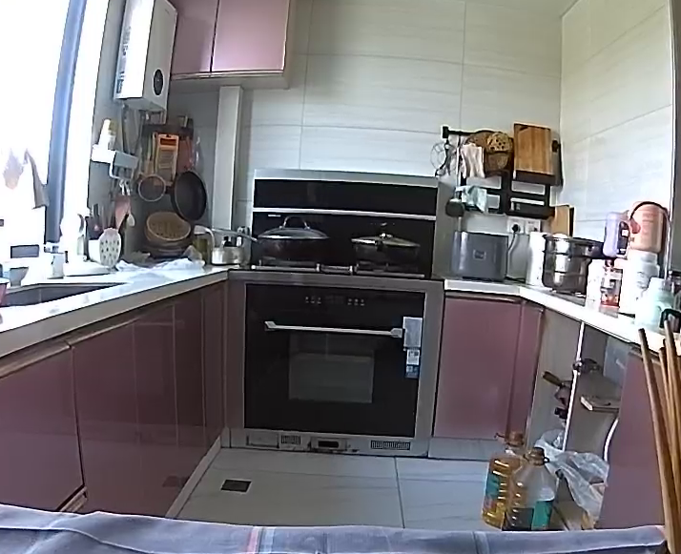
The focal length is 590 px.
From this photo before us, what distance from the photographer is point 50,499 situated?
95.2 cm

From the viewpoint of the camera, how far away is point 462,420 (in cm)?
248.8

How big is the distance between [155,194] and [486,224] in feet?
5.439

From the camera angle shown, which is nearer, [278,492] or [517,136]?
[278,492]

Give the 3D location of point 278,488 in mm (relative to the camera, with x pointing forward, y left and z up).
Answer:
(2138, 243, -801)

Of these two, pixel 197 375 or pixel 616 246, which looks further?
pixel 197 375

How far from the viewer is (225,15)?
2703 millimetres

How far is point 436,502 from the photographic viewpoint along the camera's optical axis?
2.061 meters

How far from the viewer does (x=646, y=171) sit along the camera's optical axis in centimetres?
192.8

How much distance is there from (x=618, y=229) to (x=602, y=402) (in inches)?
26.51

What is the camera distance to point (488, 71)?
2.944m

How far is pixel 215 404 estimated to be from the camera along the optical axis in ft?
7.811

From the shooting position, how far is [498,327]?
243.1cm

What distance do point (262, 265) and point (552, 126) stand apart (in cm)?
168.1

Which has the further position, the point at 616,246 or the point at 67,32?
the point at 67,32

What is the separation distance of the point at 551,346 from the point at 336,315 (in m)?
0.897

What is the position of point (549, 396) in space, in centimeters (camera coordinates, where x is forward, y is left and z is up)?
(204.3, -77.4, -42.3)

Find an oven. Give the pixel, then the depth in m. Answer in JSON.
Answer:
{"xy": [336, 354], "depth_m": 2.489}
